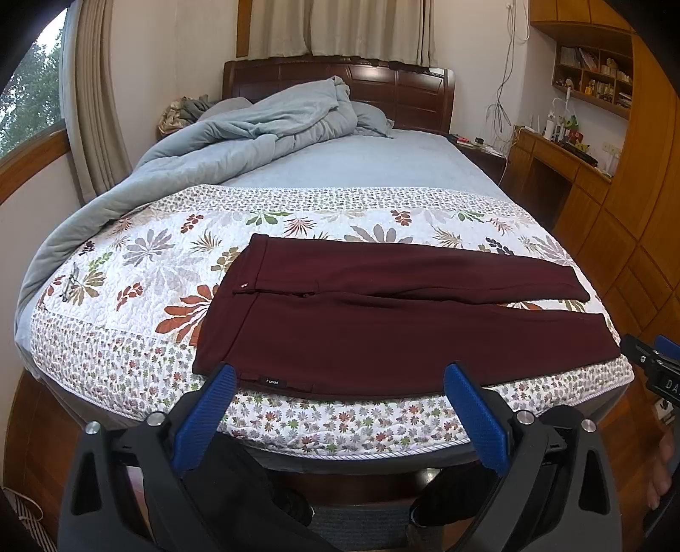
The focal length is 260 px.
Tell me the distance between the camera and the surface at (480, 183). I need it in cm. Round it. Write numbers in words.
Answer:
Ninety-six centimetres.
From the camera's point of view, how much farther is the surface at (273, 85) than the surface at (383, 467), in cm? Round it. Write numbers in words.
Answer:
One hundred thirteen centimetres.
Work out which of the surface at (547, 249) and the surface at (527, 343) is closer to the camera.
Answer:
The surface at (527, 343).
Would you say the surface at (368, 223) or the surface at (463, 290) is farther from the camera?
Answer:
The surface at (368, 223).
